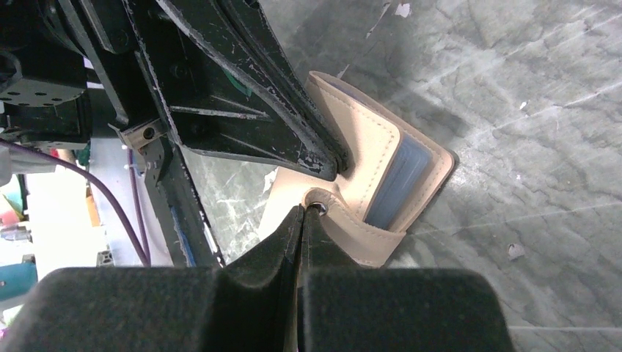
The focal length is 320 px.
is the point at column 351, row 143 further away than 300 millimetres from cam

No.

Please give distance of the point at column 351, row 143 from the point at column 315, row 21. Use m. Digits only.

0.090

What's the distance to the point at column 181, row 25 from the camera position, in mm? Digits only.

113

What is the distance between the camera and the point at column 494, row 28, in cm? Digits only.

11.7

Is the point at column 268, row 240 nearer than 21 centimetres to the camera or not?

Yes.

